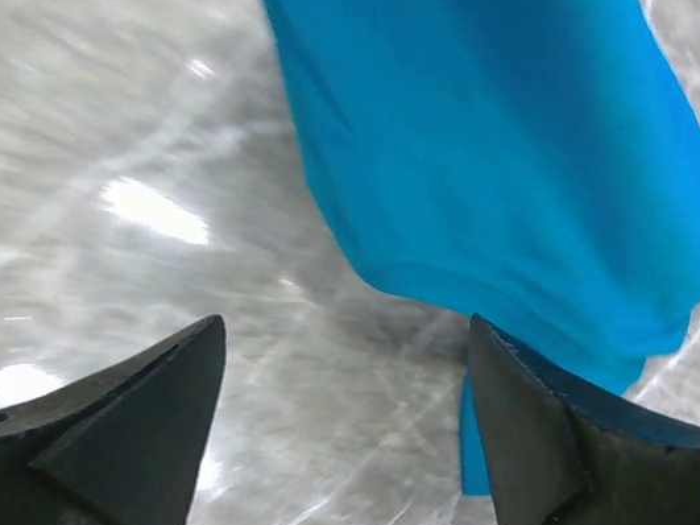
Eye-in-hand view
The camera is separated from pixel (208, 102) by 0.29 meters.
When pixel (375, 523) and pixel (116, 458) are compared by camera distance, the farther is pixel (375, 523).
Of pixel (262, 443) and pixel (139, 494), the camera is farther from pixel (262, 443).
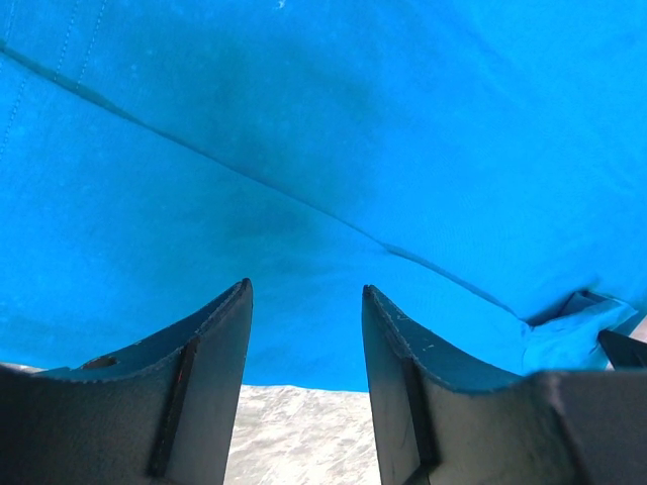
The camera is separated from pixel (170, 91) by 0.15 meters.
When pixel (357, 206) and pixel (164, 158) are compared by camera distance, the farther is pixel (357, 206).
Of pixel (253, 429) and pixel (16, 236), the camera is farther from pixel (253, 429).
